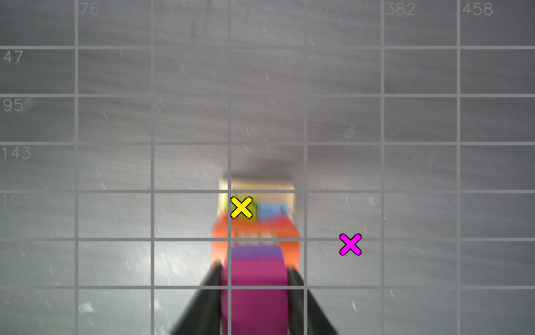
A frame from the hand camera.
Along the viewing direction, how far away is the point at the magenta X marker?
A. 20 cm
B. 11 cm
A. 20 cm
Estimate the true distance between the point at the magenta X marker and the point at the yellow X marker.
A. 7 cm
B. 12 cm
B. 12 cm
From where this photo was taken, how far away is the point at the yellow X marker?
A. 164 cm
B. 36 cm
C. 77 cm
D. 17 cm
D. 17 cm
